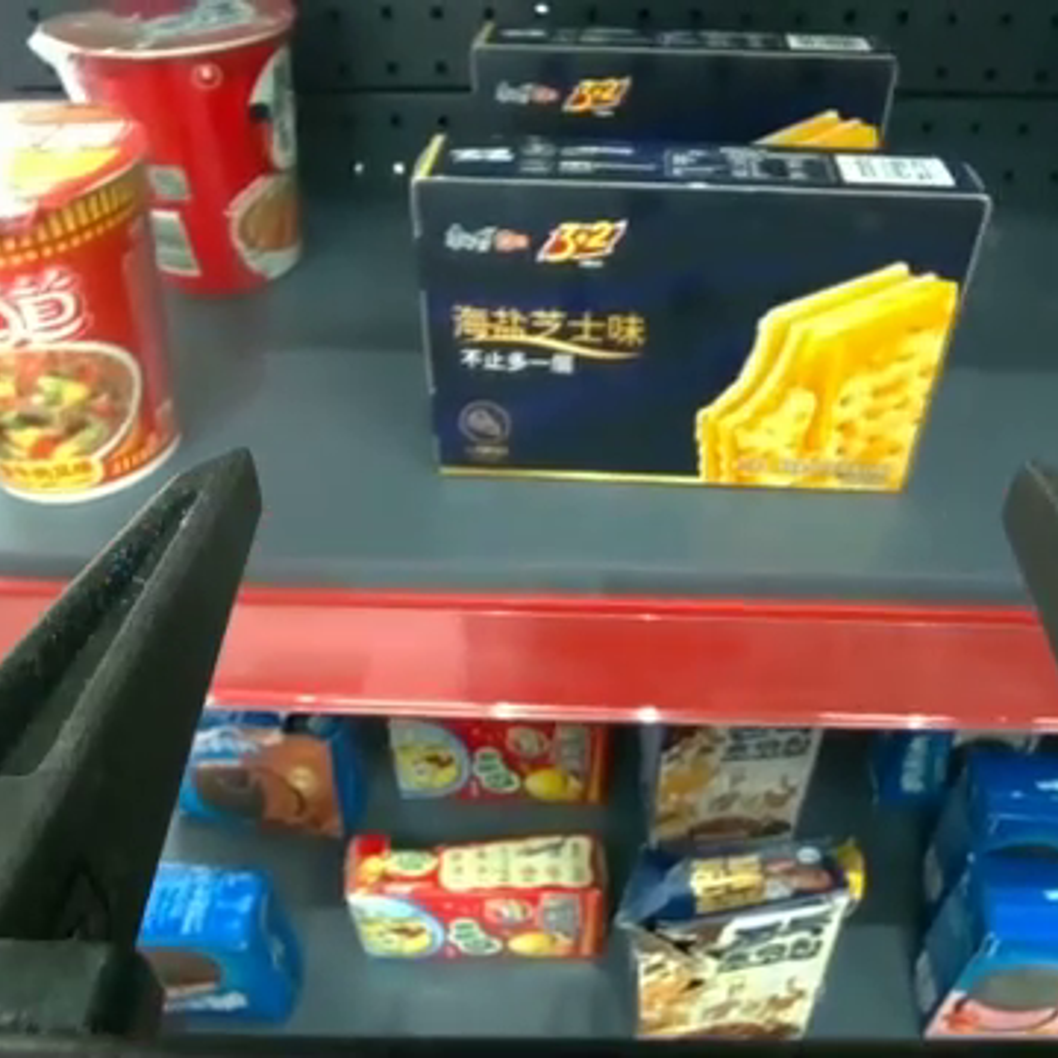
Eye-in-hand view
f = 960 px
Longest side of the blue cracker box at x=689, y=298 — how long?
5.7 inches.
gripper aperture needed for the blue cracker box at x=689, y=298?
3.7 inches.
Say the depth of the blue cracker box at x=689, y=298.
10.2 inches.
